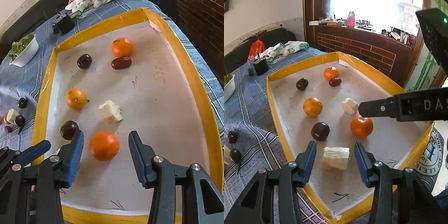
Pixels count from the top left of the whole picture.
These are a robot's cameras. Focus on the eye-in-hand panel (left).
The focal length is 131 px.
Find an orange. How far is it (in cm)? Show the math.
Pixel: (104, 145)
Endpoints: (92, 136), (114, 156)
Apparent span = √((114 - 92)² + (156 - 136)²) = 30 px
Actual span ≈ 3.3 cm
Depth = focal length · actual span / apparent span = 131 · 3.3 / 30 = 14.4 cm
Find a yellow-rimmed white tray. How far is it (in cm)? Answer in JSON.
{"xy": [43, 91], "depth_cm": 22.3}
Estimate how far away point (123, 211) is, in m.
0.11
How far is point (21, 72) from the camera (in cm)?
41.1
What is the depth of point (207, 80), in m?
0.14
